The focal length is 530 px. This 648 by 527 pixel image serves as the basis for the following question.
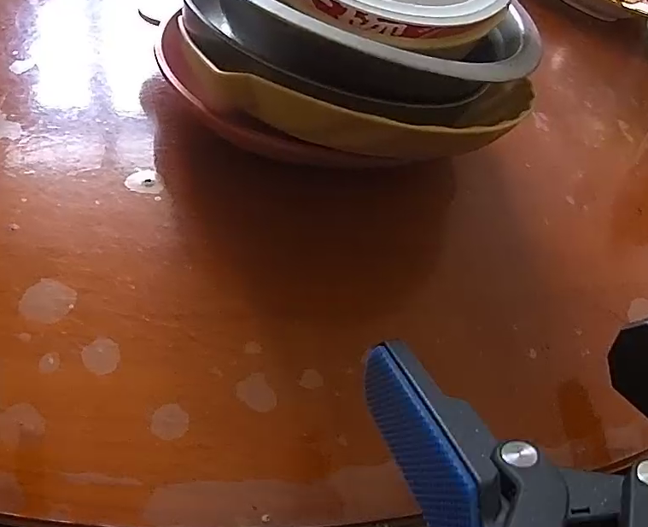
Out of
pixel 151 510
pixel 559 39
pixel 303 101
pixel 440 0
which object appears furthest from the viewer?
pixel 559 39

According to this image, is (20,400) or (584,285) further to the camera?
(584,285)

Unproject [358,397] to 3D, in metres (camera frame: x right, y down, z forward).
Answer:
(0.012, 0.041, 0.157)

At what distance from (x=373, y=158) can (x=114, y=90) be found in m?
0.12

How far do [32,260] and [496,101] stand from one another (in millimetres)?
174

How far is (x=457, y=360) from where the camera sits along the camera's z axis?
0.568ft

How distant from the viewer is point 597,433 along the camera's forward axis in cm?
17.0

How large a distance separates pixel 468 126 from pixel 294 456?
119 mm

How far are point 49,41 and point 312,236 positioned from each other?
171 mm

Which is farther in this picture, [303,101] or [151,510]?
[303,101]

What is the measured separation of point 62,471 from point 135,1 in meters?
0.25

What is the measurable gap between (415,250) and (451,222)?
25mm

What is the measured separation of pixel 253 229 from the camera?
0.600ft

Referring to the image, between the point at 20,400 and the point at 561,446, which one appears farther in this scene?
the point at 561,446

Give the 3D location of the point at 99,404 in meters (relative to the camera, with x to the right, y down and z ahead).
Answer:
(-0.061, 0.041, 0.134)

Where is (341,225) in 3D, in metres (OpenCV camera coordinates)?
(0.007, -0.014, 0.194)

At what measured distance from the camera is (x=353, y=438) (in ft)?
0.49

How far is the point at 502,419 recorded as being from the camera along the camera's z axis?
0.539 feet

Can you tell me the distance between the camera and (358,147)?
16.6 cm

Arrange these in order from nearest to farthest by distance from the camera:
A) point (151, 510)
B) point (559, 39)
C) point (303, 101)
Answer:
point (151, 510) → point (303, 101) → point (559, 39)

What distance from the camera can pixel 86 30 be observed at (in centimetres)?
23.2

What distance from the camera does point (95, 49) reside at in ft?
0.74

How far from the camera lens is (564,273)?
0.21m
